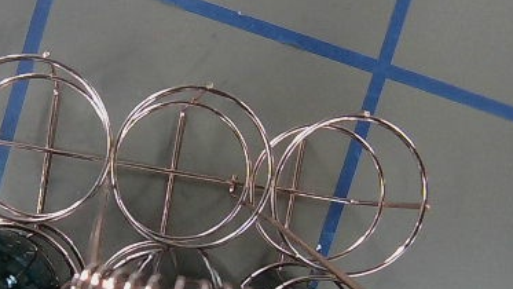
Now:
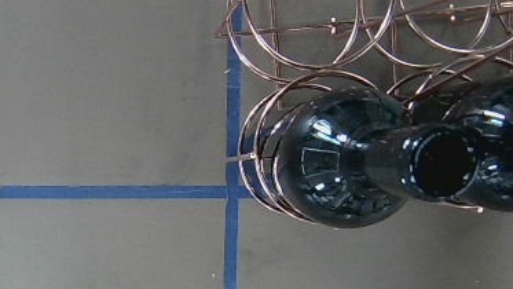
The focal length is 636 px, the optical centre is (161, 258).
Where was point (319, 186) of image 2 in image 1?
out of view
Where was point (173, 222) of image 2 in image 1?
out of view
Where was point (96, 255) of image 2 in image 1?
out of view
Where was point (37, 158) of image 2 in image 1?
out of view
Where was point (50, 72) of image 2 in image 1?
out of view
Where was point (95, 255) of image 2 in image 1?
out of view
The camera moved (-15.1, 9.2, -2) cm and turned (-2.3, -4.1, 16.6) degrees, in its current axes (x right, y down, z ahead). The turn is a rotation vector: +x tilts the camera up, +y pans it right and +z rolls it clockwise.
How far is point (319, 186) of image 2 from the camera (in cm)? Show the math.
In image 1: out of view, so can't triangulate
Estimated depth ≈ 31.8 cm
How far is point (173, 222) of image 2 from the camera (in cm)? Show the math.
In image 1: out of view, so can't triangulate
Estimated depth ≈ 48.1 cm
